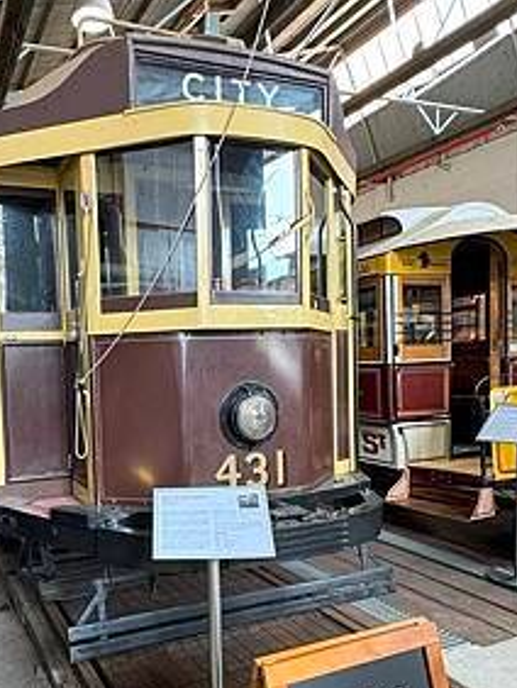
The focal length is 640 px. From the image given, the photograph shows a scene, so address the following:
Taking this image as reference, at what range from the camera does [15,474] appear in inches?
140

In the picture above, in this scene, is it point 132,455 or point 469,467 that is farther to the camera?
point 469,467

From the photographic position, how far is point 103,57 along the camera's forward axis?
323 cm

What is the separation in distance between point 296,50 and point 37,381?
7708mm

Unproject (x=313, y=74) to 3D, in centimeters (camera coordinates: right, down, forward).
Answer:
(25, -142, 375)

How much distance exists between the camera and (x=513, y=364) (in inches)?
274

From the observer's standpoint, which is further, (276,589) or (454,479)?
(454,479)

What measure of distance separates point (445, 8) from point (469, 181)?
2.79 metres

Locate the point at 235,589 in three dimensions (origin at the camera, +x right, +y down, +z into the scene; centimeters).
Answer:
(-16, 165, 415)

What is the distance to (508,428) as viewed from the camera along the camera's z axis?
4.69 metres

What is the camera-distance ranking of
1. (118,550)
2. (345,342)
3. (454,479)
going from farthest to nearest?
(454,479) > (345,342) > (118,550)

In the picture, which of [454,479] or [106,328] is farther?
[454,479]

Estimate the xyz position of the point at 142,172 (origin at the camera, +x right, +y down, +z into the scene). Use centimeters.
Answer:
(-60, -84, 325)

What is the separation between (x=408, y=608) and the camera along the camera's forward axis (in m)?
4.12

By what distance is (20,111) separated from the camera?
3.38 meters

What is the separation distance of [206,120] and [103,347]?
118cm

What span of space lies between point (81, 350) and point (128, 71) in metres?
1.36

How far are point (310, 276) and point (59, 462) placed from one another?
1824mm

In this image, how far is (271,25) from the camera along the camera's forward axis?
8.08 m

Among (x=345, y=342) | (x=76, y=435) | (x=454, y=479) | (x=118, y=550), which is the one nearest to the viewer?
(x=118, y=550)

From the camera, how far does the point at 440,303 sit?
7.00 metres

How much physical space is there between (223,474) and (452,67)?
29.8 ft

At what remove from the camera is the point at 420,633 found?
5.45ft
